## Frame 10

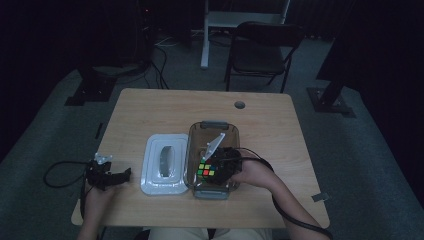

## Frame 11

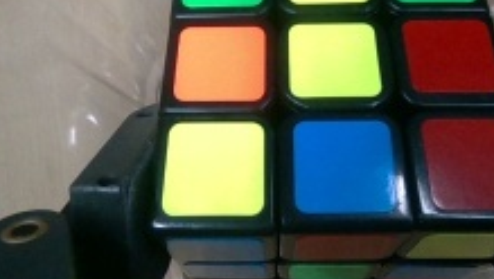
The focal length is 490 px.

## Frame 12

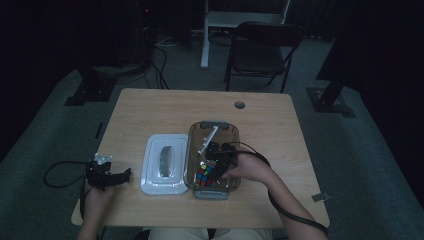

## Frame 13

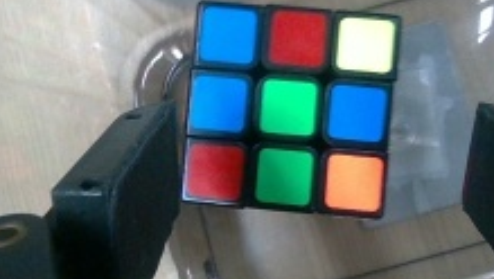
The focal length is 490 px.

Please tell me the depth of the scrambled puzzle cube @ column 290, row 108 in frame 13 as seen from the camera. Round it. 5 inches
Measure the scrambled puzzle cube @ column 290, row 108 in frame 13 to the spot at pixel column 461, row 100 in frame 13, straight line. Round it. 4 inches
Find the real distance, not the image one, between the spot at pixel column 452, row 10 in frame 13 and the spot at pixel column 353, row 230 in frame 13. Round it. 4 inches
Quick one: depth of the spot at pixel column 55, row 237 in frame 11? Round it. 3 inches
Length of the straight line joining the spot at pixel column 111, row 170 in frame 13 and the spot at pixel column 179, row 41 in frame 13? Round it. 5 inches
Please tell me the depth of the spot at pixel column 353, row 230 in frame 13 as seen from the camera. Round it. 8 inches
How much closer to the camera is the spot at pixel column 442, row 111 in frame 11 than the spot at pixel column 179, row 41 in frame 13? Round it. 5 inches
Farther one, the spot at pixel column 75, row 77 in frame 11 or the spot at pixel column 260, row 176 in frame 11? the spot at pixel column 75, row 77 in frame 11
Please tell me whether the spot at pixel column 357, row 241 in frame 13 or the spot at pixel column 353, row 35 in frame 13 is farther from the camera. the spot at pixel column 357, row 241 in frame 13
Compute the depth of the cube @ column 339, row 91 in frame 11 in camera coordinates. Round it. 3 inches
